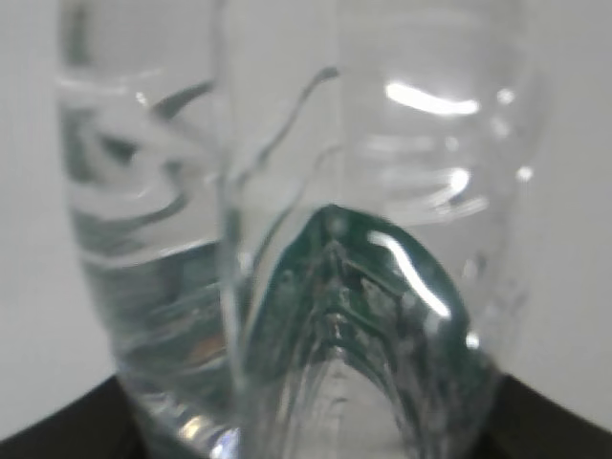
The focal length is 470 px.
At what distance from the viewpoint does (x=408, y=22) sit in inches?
13.83

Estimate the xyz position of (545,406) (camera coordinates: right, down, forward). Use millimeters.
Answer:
(36, 29, 71)

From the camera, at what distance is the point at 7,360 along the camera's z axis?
273mm

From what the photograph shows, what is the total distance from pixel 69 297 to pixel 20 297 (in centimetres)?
4.0

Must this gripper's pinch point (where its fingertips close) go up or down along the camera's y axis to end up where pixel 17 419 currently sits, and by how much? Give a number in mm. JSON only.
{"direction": "down", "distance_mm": 99}

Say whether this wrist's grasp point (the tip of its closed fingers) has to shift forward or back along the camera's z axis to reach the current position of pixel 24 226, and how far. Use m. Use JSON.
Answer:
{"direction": "forward", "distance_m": 0.156}

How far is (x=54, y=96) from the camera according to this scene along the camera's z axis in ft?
0.96

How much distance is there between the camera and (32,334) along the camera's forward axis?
290 mm

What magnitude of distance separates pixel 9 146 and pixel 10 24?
0.219ft

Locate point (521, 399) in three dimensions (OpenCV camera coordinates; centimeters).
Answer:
(3.3, 2.9, 7.3)

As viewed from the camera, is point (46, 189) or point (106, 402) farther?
point (46, 189)

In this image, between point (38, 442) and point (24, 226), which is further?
point (24, 226)

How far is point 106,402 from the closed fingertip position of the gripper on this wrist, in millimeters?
57

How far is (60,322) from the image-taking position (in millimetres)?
312

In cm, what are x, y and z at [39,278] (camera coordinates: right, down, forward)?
(-16.5, 4.1, 29.2)

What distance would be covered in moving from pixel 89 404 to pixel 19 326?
0.25 m

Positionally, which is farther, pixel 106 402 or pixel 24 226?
pixel 24 226

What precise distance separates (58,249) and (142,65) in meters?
0.13

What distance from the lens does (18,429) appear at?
0.28 metres

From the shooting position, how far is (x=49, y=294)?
0.30m

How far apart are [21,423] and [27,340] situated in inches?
1.97

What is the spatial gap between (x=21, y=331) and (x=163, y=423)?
25.5 cm

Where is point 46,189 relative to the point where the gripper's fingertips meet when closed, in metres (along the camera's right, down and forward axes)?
(-0.160, -0.039, 0.170)

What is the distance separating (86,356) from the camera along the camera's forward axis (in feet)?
1.11

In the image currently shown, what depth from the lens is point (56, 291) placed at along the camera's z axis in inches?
12.06
